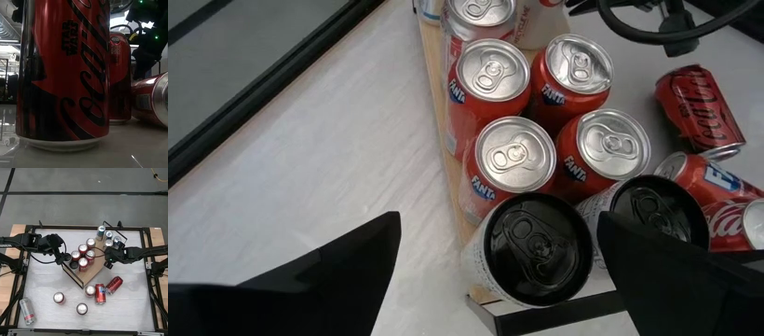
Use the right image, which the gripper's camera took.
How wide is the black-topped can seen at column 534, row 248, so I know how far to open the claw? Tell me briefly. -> About 5.4 centimeters.
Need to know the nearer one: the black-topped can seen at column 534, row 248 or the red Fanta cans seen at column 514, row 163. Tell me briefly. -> The black-topped can is closest.
